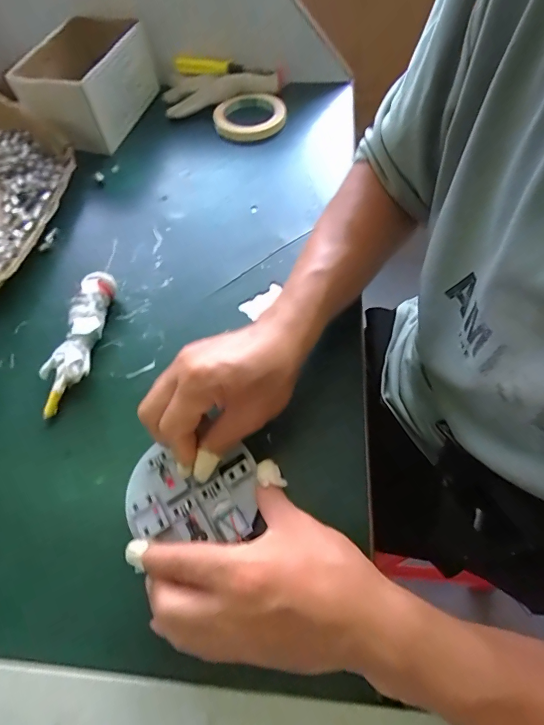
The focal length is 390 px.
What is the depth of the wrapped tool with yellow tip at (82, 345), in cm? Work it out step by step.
Opposite edges: (110, 275), (43, 419)
Physical size ≈ 15.4 cm
Size in pixels = √((110 − 43)² + (419 − 275)²) = 159 px
Distance from the camera = focal length × physical size / size in pixels = 390 × 15.4 / 159 = 37.8 cm
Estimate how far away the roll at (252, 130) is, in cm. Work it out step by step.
Opposite edges: (213, 124), (287, 111)
Physical size ≈ 11.4 cm
Size in pixels = √((287 − 213)² + (124 − 111)²) = 75 px
Distance from the camera = focal length × physical size / size in pixels = 390 × 11.4 / 75 = 59.3 cm
